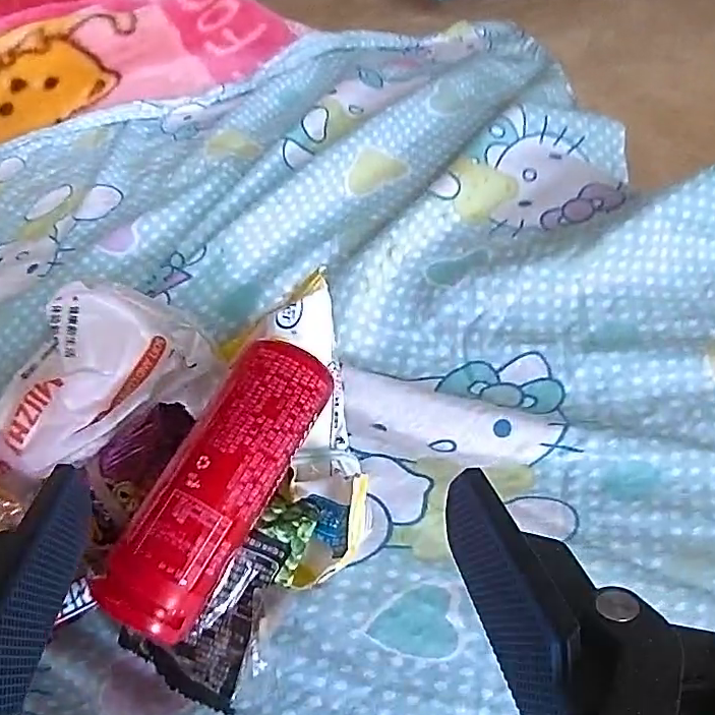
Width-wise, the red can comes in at 2.9 centimetres.
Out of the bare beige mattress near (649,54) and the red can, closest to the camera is the red can.
